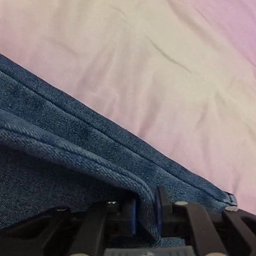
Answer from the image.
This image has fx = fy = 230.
Question: Give the depth of the sheet at (x=182, y=52) relative to the camera.
Options: 516 millimeters | 264 millimeters | 135 millimeters
Answer: 264 millimeters

Question: What's the camera depth reading for the point at (x=151, y=12)?
Options: 258 millimeters | 184 millimeters
Answer: 258 millimeters

Question: Camera distance of the point at (x=26, y=89)?
Options: 270 millimeters | 857 millimeters | 151 millimeters | 481 millimeters
Answer: 151 millimeters

Question: camera to the point at (x=248, y=28) distance pls
Options: 196 millimeters | 330 millimeters | 556 millimeters
Answer: 330 millimeters

Question: From where this photo was taken, how far away is the point at (x=198, y=86)?
Options: 258 millimeters | 780 millimeters | 449 millimeters | 1355 millimeters
Answer: 258 millimeters

Question: How far from the camera would you say the point at (x=214, y=53) is?
Options: 291 millimeters | 455 millimeters
Answer: 291 millimeters

